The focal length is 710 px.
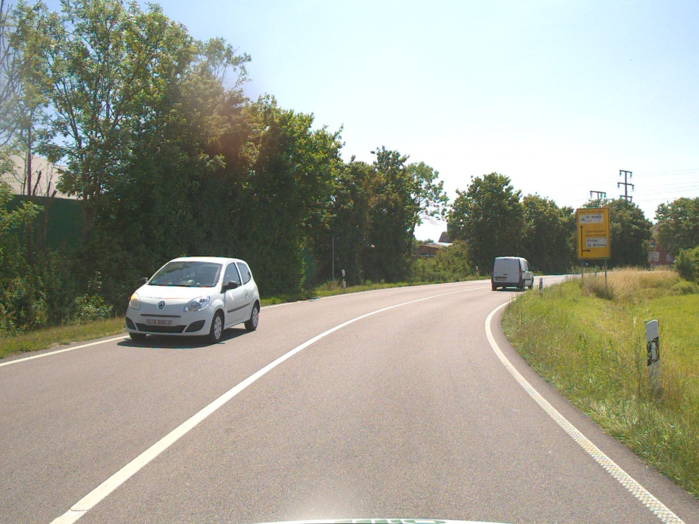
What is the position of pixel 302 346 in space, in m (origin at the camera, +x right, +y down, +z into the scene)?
(-0.83, 1.41, 12.41)

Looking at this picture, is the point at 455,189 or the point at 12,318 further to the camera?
the point at 455,189

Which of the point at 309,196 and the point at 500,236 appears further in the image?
the point at 500,236

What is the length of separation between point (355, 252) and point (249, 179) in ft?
45.3

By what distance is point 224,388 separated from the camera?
8.37m

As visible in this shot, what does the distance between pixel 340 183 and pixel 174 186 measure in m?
12.0

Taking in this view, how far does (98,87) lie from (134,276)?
5243mm

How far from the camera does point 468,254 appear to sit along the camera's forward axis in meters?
59.5

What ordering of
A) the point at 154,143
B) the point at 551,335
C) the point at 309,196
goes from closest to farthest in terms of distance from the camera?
the point at 551,335 < the point at 154,143 < the point at 309,196

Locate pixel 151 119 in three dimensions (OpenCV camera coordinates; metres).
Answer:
(-6.19, -4.26, 22.05)

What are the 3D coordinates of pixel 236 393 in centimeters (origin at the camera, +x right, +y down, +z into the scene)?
(-128, 142, 802)

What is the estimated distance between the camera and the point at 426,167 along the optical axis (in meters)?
48.6

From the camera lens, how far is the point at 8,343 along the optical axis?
37.0ft

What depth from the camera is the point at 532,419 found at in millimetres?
7108

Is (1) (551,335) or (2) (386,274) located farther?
(2) (386,274)

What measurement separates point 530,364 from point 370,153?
35.7 meters

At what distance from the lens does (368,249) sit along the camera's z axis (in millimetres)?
43147

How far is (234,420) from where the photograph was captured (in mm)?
6917

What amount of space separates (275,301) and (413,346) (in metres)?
11.2

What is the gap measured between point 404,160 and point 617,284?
1502 centimetres

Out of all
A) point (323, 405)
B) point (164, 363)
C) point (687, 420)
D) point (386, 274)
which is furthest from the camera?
point (386, 274)

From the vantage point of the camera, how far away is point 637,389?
7567mm

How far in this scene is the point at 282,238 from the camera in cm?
2973
